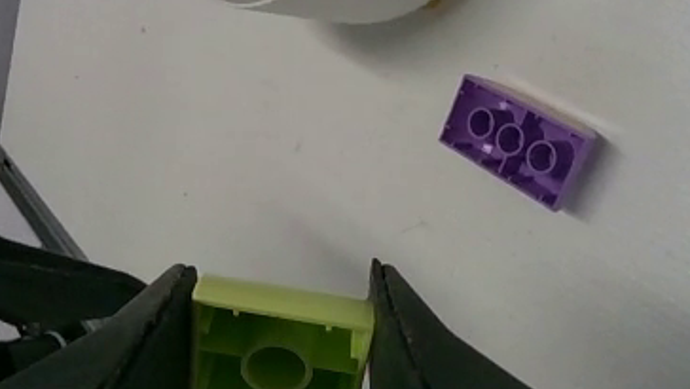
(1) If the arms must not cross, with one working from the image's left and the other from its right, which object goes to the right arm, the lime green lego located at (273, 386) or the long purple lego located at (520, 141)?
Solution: the long purple lego
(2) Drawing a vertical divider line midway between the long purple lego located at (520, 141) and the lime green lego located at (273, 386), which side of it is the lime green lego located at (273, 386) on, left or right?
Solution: left
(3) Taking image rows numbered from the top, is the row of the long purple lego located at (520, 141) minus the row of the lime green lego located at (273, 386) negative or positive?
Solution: negative
